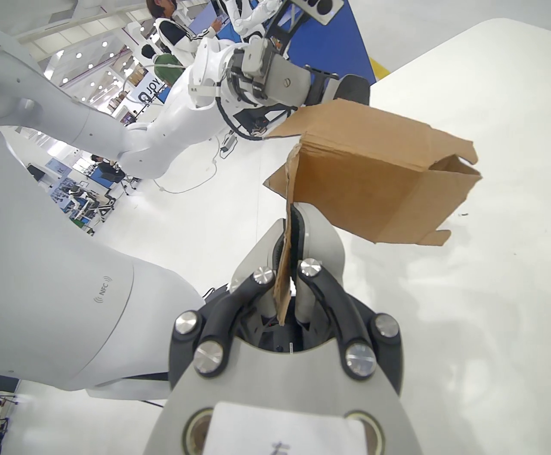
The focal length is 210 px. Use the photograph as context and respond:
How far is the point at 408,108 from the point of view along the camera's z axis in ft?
1.524

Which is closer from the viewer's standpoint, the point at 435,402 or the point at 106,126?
the point at 435,402

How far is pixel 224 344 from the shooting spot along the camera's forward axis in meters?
0.060

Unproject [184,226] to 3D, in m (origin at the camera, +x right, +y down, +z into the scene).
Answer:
(-1.070, 0.081, 2.167)

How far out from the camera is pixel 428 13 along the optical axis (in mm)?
1986

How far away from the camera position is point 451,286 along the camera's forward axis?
0.865 feet

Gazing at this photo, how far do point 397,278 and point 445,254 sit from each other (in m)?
0.072

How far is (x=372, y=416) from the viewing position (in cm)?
4.7

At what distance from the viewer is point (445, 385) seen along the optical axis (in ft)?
0.717

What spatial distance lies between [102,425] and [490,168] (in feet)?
8.346

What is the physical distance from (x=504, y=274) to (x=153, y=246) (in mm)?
2656

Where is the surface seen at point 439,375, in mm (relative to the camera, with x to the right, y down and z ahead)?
(176, 179, 226)

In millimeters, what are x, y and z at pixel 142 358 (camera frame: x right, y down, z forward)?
(-220, 213, 295)

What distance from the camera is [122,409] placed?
4.302ft

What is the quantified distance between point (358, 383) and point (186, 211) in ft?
8.442

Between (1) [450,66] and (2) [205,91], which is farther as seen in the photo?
(1) [450,66]

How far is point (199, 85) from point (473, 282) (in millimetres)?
471

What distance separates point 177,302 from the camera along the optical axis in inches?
14.69

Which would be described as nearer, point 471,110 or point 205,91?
point 205,91

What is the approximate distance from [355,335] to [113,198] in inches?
216.82

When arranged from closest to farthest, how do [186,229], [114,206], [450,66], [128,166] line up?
1. [128,166]
2. [450,66]
3. [186,229]
4. [114,206]

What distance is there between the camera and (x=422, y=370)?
0.773ft

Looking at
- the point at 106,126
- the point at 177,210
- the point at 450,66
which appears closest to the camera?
the point at 106,126
